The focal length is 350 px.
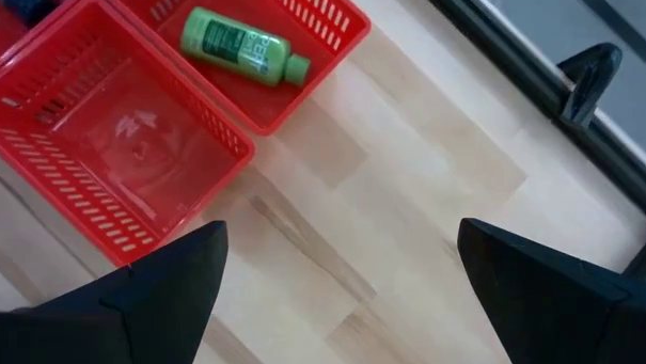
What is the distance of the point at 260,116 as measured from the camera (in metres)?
0.28

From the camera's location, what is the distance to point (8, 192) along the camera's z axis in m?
0.26

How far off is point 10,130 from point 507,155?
14.83 inches

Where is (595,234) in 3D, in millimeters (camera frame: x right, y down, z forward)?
(237, 46, 303)

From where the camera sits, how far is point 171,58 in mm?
225

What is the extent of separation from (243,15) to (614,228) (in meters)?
0.37

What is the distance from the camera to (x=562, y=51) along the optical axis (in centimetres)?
115.7

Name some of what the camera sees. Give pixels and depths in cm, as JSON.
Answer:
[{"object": "green bottle", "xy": [240, 43], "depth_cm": 25.8}]

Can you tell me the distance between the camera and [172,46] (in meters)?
0.28

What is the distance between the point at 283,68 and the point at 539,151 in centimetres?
23.2

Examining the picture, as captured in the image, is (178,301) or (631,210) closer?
(178,301)

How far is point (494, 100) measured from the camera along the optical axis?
30.6 cm

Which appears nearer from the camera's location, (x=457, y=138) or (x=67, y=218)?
(x=67, y=218)

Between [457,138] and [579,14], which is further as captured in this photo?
[579,14]

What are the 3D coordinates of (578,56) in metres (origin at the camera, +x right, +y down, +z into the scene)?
(0.229, -0.113, 0.311)

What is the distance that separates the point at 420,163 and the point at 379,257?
0.09 metres

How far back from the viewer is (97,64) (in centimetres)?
25.7

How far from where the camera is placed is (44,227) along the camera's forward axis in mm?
258
